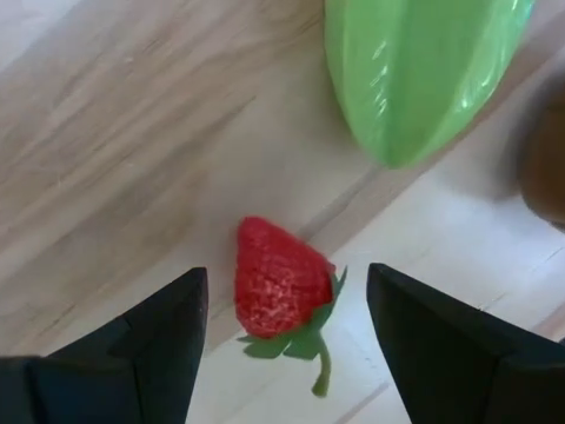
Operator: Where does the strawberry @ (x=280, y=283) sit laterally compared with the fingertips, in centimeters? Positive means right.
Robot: -0.2
